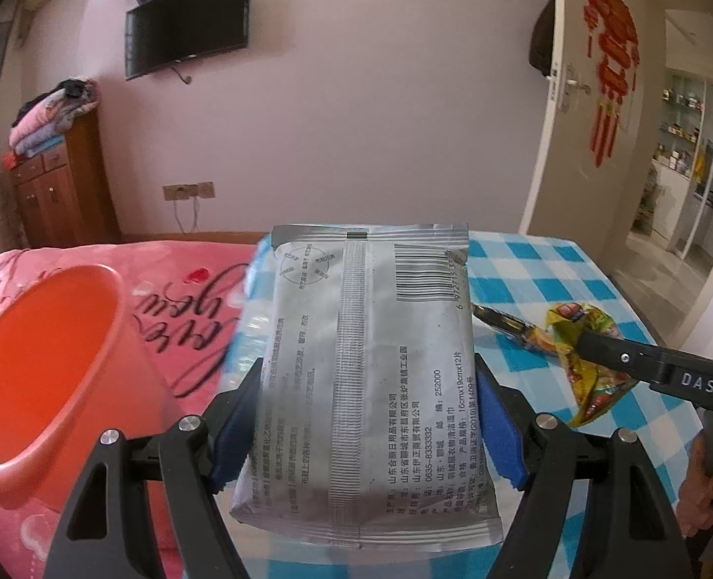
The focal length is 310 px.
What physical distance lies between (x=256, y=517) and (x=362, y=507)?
3.7 centimetres

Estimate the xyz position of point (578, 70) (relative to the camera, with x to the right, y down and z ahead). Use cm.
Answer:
(82.8, -82.5, 69.0)

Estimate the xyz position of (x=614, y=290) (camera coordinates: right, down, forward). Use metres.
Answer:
(0.459, 0.006, 0.401)

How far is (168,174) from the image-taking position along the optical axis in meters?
1.391

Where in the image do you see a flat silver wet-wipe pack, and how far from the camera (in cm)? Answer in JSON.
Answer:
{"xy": [373, 355], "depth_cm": 10.3}

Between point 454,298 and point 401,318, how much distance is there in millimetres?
23

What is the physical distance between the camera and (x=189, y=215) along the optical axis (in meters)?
1.552

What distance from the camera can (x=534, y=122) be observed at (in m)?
1.171

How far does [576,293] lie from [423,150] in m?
1.145

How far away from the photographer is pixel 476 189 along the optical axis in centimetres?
143.0

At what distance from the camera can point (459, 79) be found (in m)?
1.089

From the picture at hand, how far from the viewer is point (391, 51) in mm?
1029

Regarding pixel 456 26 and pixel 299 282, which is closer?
pixel 299 282

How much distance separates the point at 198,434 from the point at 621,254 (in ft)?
7.863

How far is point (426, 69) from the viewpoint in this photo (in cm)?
107.2

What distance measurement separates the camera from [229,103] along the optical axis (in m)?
1.180

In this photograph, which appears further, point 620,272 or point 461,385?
point 620,272

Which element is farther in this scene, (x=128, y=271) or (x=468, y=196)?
(x=468, y=196)
